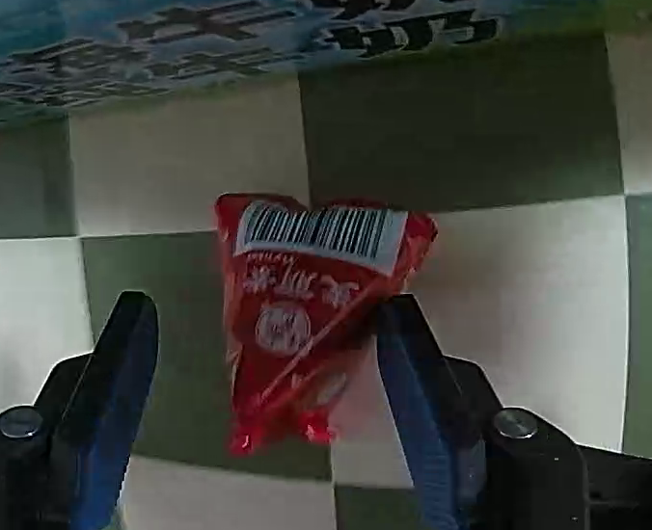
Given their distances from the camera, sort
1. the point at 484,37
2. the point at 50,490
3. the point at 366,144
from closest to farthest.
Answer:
the point at 50,490
the point at 484,37
the point at 366,144

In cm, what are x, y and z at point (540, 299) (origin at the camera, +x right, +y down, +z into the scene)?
(5.4, 1.0, 14.2)

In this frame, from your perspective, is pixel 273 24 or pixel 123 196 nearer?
pixel 273 24

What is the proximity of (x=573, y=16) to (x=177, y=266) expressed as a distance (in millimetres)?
125

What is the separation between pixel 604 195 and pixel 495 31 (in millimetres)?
51

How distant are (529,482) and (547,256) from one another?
0.079 meters

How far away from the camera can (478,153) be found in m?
0.141

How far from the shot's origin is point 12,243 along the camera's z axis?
0.193 m

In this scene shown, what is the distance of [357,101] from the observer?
5.81 inches

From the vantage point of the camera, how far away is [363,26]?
0.096 m

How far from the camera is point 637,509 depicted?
7.4 centimetres

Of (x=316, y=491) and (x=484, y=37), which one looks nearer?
(x=484, y=37)

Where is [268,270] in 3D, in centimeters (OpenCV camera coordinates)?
(-1.2, 0.1, 12.6)

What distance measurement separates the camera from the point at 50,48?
0.267ft

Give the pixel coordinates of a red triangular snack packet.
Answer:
(303, 321)

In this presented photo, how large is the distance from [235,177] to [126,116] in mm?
42

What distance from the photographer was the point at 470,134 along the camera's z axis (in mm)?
141

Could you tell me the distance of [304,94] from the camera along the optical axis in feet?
0.497
